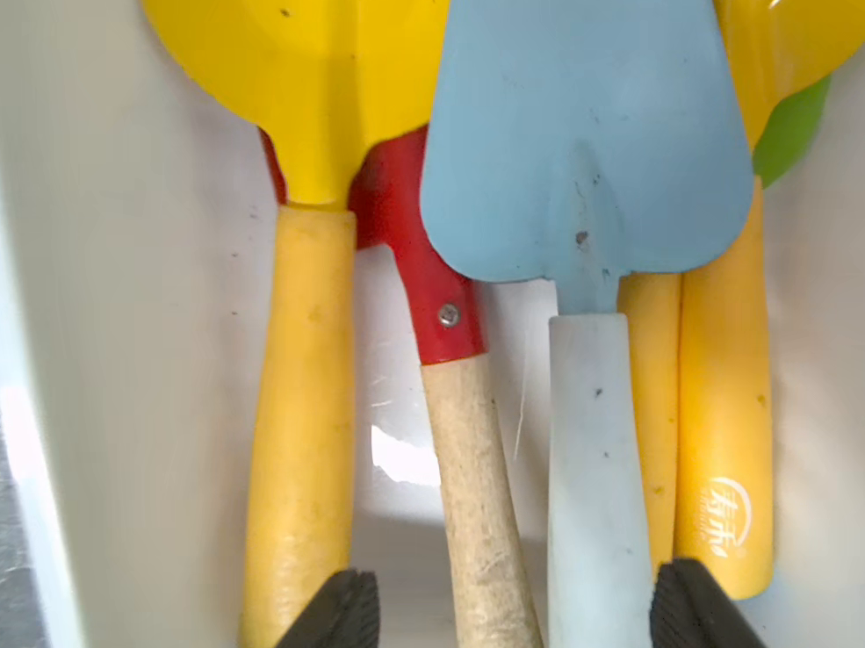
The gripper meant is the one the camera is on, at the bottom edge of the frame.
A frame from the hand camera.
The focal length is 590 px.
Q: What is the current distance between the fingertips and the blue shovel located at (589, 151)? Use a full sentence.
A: Measured at the fingertips, my distance to the blue shovel located at (589, 151) is 8.2 centimeters.
